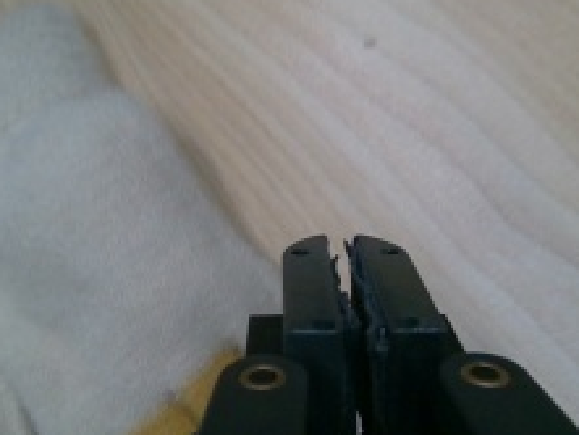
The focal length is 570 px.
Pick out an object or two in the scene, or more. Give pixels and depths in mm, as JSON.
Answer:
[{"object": "glove", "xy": [40, 255], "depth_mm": 138}]

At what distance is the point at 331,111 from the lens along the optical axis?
0.17m

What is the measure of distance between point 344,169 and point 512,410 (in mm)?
108

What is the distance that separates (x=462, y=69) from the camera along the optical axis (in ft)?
0.57

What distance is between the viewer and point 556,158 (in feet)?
0.53

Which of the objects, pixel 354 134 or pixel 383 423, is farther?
pixel 354 134

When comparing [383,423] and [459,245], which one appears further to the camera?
[459,245]

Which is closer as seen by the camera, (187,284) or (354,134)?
(187,284)

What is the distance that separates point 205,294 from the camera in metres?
0.14

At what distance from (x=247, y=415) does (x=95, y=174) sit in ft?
0.30

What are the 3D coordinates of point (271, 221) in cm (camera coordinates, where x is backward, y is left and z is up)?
(-16.0, 0.5, -0.1)

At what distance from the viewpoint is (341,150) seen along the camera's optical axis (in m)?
0.17

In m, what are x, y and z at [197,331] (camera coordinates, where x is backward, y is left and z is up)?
(-0.139, 0.023, -0.028)

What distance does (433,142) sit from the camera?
0.17 m

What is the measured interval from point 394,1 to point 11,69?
0.387ft

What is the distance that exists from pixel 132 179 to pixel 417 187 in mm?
77

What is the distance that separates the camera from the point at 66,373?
13.9 cm

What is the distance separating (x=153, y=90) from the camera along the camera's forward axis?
0.18m
